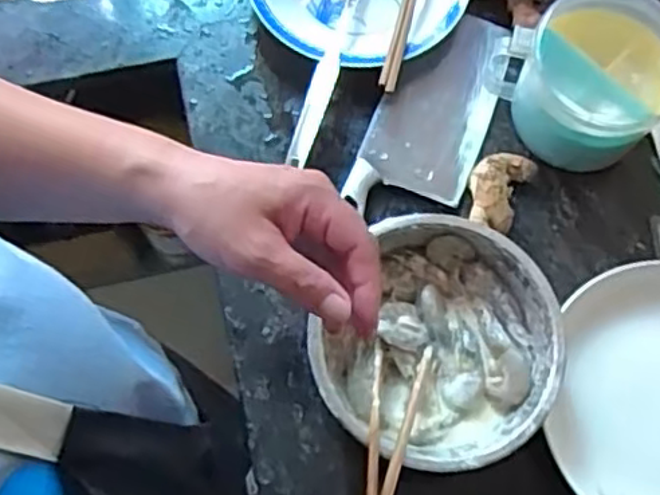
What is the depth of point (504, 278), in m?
0.53
